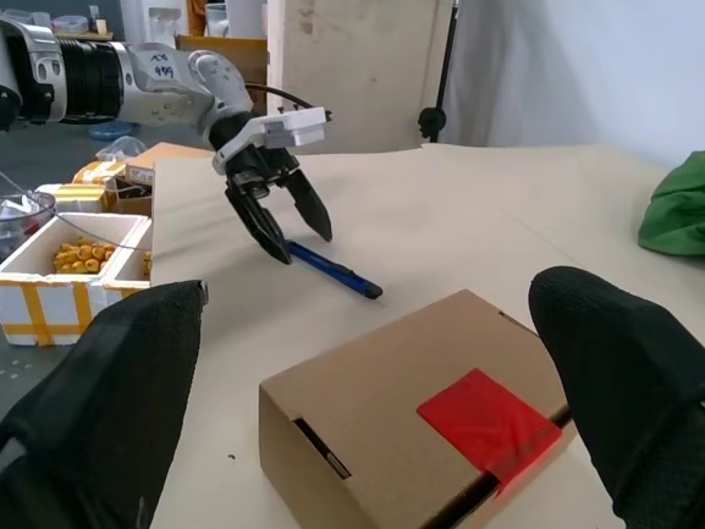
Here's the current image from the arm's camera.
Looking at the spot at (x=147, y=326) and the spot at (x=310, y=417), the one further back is the spot at (x=310, y=417).
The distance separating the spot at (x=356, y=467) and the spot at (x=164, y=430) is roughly 0.125 m.
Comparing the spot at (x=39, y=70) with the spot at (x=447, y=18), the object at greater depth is the spot at (x=447, y=18).
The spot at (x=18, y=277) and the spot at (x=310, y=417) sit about 1.285 m from each other.
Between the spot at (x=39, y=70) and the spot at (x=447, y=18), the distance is 0.929 m.
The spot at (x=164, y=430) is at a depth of 0.077 m.
